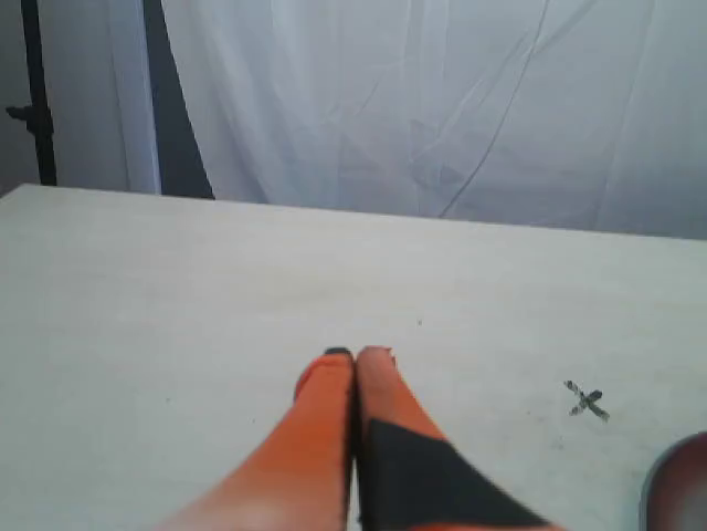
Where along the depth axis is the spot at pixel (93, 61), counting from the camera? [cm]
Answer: 92.1 cm
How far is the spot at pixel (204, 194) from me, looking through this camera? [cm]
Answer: 87.2 cm
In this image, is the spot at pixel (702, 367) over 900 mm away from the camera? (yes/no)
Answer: no
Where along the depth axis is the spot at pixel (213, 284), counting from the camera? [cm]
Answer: 52.2 cm
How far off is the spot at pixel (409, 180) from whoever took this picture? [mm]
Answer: 808 mm
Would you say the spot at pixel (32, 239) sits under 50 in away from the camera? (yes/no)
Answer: yes
